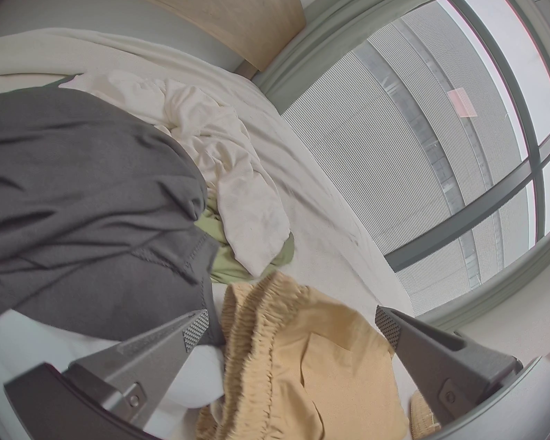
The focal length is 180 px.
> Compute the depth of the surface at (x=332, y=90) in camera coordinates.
Approximately 93.8 cm
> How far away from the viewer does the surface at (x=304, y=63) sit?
Approximately 76.9 cm
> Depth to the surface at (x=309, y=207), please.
Approximately 44.0 cm
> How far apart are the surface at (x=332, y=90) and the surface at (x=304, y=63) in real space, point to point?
Approximately 26.4 cm
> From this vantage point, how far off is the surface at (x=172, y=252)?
Approximately 11.6 cm
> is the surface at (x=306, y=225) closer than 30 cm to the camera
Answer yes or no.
No
